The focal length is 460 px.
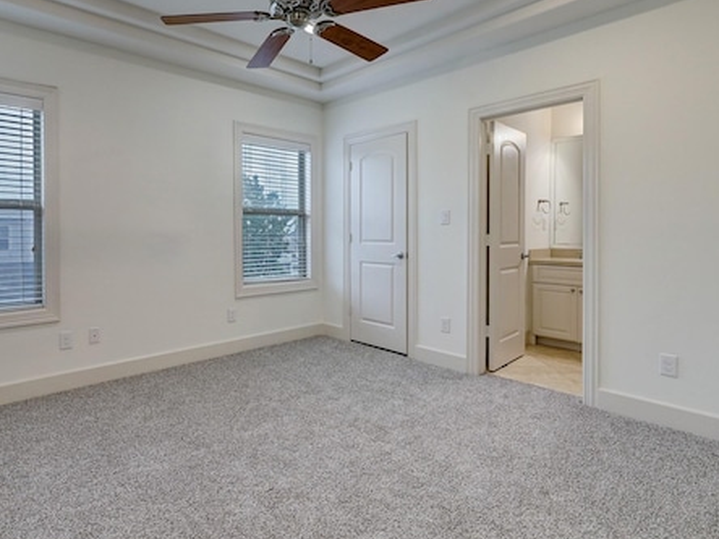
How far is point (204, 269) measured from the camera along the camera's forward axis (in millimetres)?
3961

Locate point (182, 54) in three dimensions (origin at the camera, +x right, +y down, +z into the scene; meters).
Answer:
(-1.42, -1.71, 3.44)

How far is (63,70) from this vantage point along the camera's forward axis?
118 inches

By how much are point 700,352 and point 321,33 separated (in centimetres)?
279

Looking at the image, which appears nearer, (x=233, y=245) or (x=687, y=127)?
(x=687, y=127)

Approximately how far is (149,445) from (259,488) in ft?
2.48

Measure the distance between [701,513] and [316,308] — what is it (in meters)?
3.51

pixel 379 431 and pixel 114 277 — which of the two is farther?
pixel 114 277

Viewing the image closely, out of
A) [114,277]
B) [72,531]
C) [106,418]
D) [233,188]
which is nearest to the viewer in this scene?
[72,531]

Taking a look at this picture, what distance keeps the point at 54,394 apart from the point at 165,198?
1709mm

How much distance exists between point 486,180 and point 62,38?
3386 millimetres

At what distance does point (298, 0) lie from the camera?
207 cm

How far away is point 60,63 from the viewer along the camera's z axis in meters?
2.98

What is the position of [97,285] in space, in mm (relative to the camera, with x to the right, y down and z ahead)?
(-2004, 126, 3254)

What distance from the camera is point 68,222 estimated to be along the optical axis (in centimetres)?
306

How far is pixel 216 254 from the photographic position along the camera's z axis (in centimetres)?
404

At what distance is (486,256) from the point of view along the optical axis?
3.92m

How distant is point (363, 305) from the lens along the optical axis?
4.70m

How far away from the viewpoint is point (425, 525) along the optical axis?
6.14 feet

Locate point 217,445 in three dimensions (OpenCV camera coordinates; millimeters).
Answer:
(-778, 956, 2416)

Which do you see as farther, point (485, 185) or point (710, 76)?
point (485, 185)

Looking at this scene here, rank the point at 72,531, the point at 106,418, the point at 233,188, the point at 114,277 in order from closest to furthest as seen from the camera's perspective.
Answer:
the point at 72,531
the point at 106,418
the point at 114,277
the point at 233,188

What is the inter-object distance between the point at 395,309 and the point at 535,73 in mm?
2221
